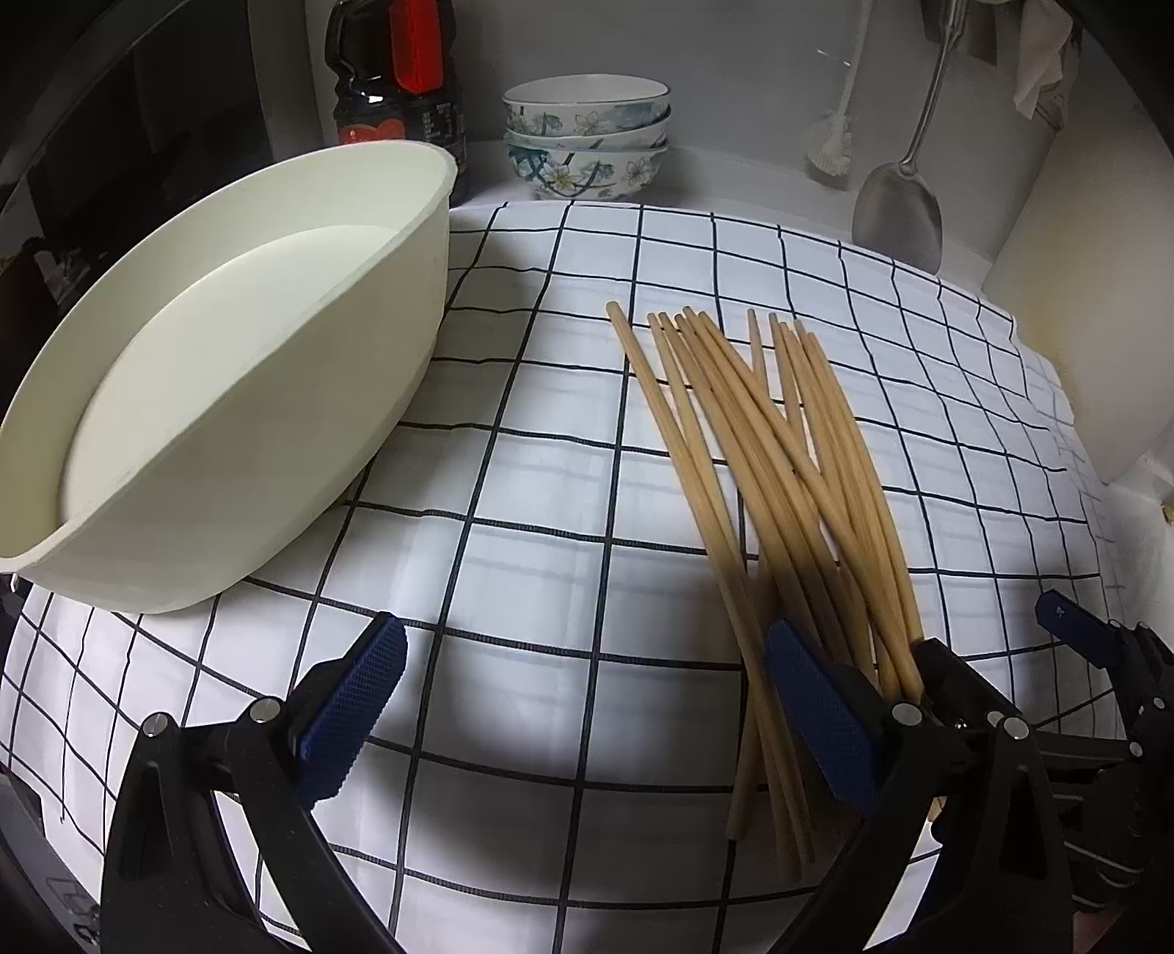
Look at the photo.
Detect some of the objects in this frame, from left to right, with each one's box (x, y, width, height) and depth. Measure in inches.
- floral ceramic bowl: [504, 113, 165, 39]; 9.0 in
- floral ceramic bowl: [508, 146, 159, 54]; 9.5 in
- wooden chopstick: [606, 302, 204, 540]; 4.2 in
- wooden chopstick: [647, 313, 93, 240]; 6.7 in
- wooden chopstick: [668, 329, 147, 534]; 5.6 in
- wooden chopstick: [688, 325, 163, 338]; 5.6 in
- wooden chopstick: [726, 309, 52, 531]; 5.6 in
- wooden chopstick: [768, 313, 39, 134]; 7.4 in
- wooden chopstick: [770, 315, 107, 369]; 8.2 in
- wooden chopstick: [779, 329, 122, 373]; 6.1 in
- wooden chopstick: [796, 321, 128, 320]; 5.3 in
- metal spatula: [852, 0, 115, 274]; 9.4 in

